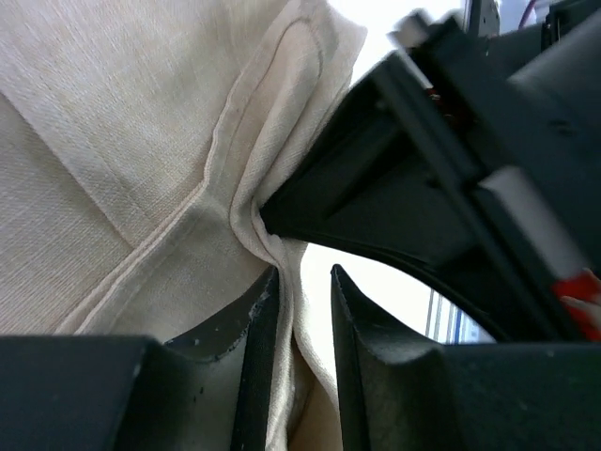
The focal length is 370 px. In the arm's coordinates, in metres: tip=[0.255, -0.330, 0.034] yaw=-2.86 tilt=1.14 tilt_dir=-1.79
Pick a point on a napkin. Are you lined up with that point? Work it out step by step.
Napkin: at (141, 159)
Going straight down, the gripper lands at: (289, 272)
Offset right in the picture: about -0.054 m
Offset up in the picture: about 0.043 m
Picture right, in the arm's axes = (cos(yaw), sin(yaw)) = (cos(-2.86), sin(-2.86)) = (-0.961, -0.278)
Picture up, in the arm's axes = (-sin(yaw), cos(yaw)) = (0.278, -0.961)
Move = offset right * picture right + offset up * picture up = -0.054 * (-0.961, -0.278) + 0.043 * (0.278, -0.961) = (0.064, -0.026) m
Target = tip + move = (0.255, -0.330) + (0.064, -0.026) = (0.319, -0.356) m
Length of the move = sqrt(0.064^2 + (-0.026)^2) = 0.069 m
Lined up (within 0.02 m)? 0.069 >= 0.02, so no
